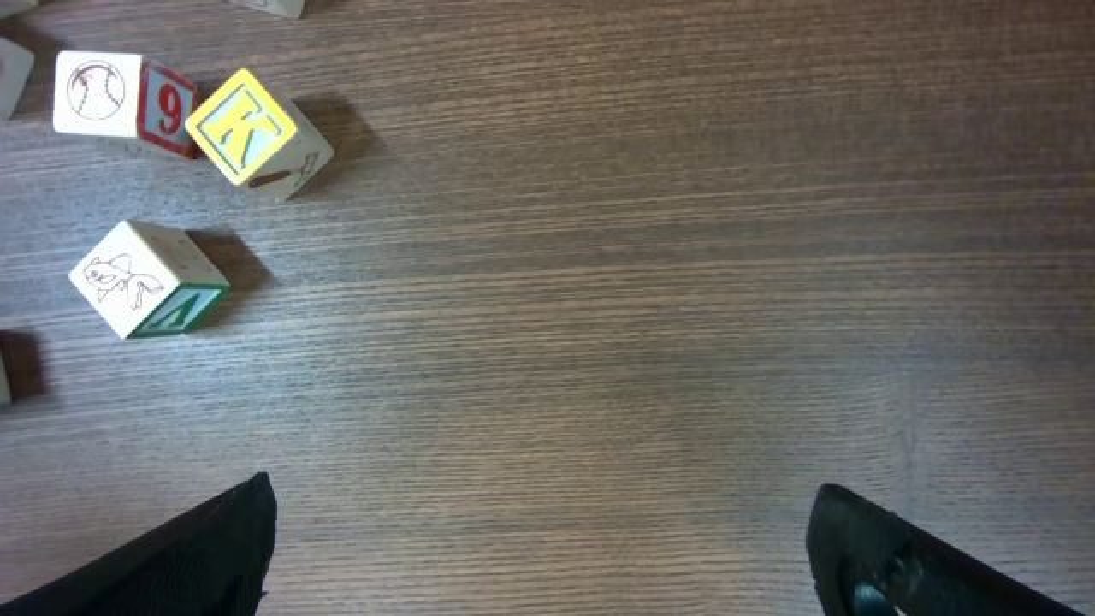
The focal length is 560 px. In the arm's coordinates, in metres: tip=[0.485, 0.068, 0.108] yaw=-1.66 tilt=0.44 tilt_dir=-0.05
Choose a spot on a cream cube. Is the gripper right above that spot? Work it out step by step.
Cream cube: pixel (124, 100)
Where the gripper would land: (549, 402)
Error right in the image ≈ -0.147 m
Error up in the image ≈ 0.106 m
Image right, in the arm's axes = (cos(yaw), sin(yaw)) = (cos(-1.66), sin(-1.66)) = (-0.089, -0.996)
Image up, in the arm's axes = (-sin(yaw), cos(yaw)) = (0.996, -0.089)
Move = error right × image right + error up × image up = -0.147 × (-0.089, -0.996) + 0.106 × (0.996, -0.089) = (0.119, 0.137) m
Goal = tip + move = (0.485, 0.068) + (0.119, 0.137) = (0.604, 0.205) m
Distance to move = √(0.119² + 0.137²) = 0.181 m
Lined up (within 0.02 m)? 0.181 ≥ 0.02, so no
